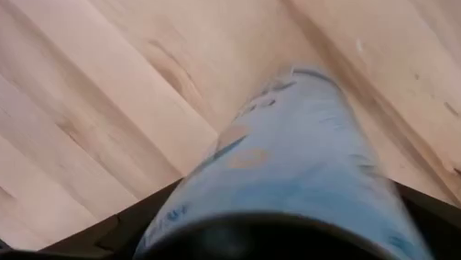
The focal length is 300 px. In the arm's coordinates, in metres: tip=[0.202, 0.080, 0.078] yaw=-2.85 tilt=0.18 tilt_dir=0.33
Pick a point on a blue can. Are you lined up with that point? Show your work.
Blue can: at (251, 177)
Where the gripper would land: (298, 117)
Offset right in the picture: about -0.005 m
Offset up in the picture: about 0.026 m (measured parallel to the ground, though from here the point appears below the landing spot)
Picture right, in the arm's axes = (cos(yaw), sin(yaw)) = (cos(-2.85), sin(-2.85)) = (-0.958, -0.287)
Picture up, in the arm's axes = (-sin(yaw), cos(yaw)) = (0.287, -0.958)
Move = offset right * picture right + offset up * picture up = -0.005 * (-0.958, -0.287) + 0.026 * (0.287, -0.958) = (0.012, -0.023) m
Goal = tip + move = (0.202, 0.080) + (0.012, -0.023) = (0.214, 0.057) m
Length of the move = sqrt(0.012^2 + (-0.023)^2) = 0.026 m
Lined up (within 0.02 m)? 0.026 >= 0.02, so no
